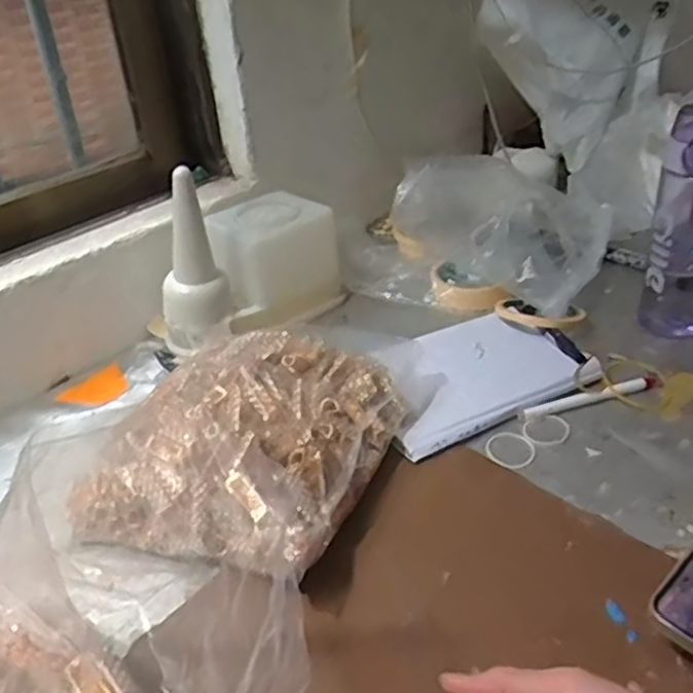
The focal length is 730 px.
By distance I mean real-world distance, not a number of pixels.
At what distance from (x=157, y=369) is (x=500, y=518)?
1.252 feet

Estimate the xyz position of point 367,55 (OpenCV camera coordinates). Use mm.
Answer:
(26, -363, 906)

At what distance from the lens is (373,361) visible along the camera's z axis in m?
0.635

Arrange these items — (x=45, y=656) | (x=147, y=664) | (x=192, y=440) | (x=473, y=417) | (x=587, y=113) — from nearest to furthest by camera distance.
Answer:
(x=45, y=656)
(x=147, y=664)
(x=192, y=440)
(x=473, y=417)
(x=587, y=113)

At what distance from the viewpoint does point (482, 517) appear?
21.44 inches

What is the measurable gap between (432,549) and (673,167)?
16.35 inches

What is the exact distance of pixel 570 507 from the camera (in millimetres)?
549

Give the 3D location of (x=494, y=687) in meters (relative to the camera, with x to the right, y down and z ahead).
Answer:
(0.068, 0.158, 0.336)

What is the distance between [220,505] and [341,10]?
62.8cm

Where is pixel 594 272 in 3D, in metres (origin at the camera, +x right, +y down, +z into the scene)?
(0.280, -0.083, 0.819)

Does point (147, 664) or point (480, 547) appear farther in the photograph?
point (480, 547)

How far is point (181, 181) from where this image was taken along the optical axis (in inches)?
27.02

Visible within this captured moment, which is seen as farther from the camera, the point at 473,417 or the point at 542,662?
the point at 473,417

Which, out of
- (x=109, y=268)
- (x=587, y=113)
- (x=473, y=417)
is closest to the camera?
(x=473, y=417)

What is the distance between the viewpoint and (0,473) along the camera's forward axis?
620 mm

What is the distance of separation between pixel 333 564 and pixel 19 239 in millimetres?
601

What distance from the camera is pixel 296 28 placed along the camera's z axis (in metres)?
0.830

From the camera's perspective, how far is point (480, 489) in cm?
56.8

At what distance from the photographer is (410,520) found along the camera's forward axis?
0.542 m

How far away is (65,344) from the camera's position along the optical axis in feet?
2.426

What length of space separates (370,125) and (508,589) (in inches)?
26.08

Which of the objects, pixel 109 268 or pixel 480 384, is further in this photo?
pixel 109 268

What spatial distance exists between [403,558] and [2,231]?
631mm
